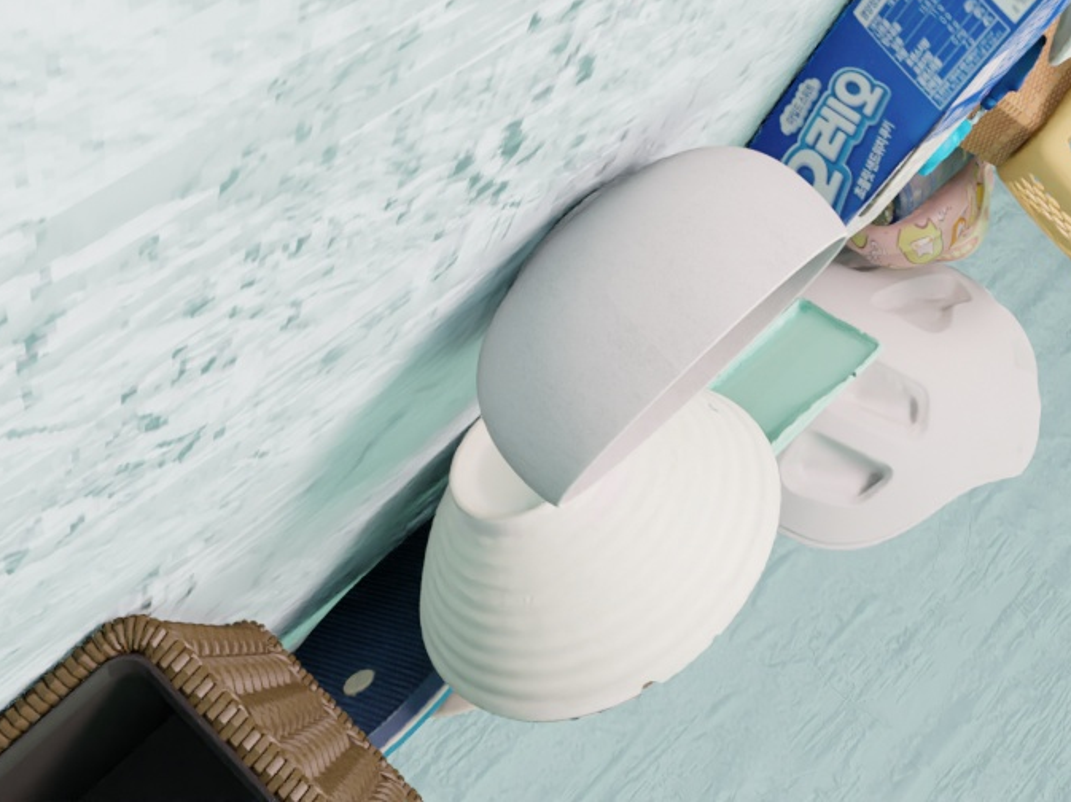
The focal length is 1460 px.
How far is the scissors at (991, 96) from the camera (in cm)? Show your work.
Edges: (918, 172), (1047, 43)
Physical size across the view ≈ 9.1 cm
Apparent size = sqrt((1047 - 918)^2 + (172 - 43)^2) = 182 px
Distance from the camera = focal length * physical size / apparent size = 1460 * 9.1 / 182 = 73.0 cm
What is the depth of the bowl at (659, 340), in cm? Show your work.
Edges: (498, 452), (792, 170)
Physical size across the view ≈ 13.3 cm
Apparent size = sqrt((792 - 498)^2 + (452 - 170)^2) = 407 px
Distance from the camera = focal length * physical size / apparent size = 1460 * 13.3 / 407 = 47.7 cm
